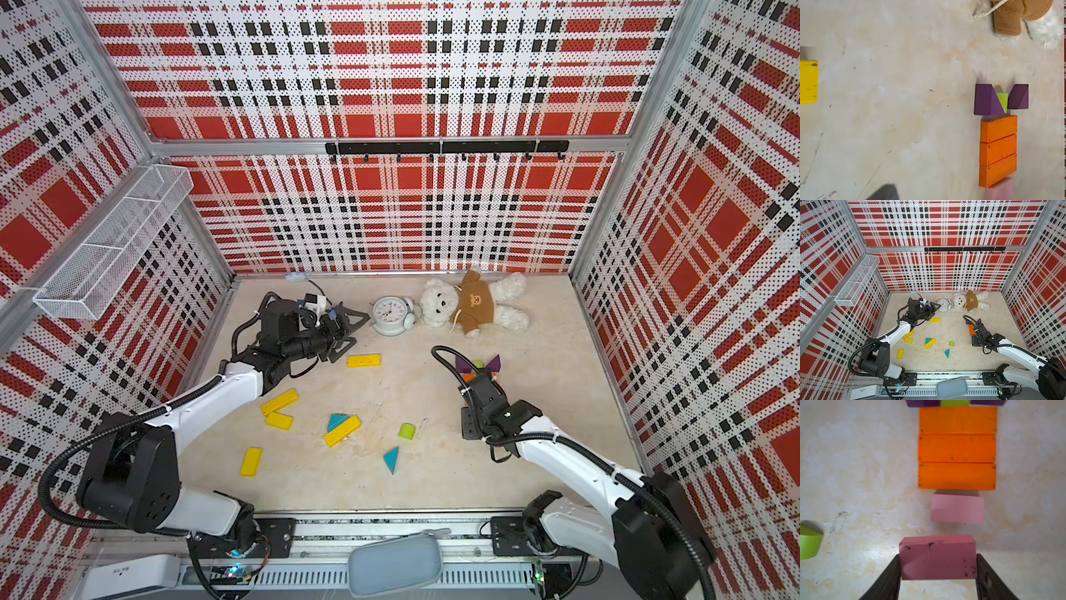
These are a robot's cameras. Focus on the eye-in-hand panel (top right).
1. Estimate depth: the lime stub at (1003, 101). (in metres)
Around 0.422 metres.
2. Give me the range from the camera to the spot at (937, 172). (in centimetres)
Roughly 35.4 centimetres.
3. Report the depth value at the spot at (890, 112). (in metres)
About 0.301 metres from the camera.
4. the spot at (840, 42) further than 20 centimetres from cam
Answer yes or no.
Yes
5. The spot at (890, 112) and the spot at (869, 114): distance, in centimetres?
2.1 centimetres
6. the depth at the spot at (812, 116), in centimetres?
The camera is 25.6 centimetres from the spot at (812, 116).
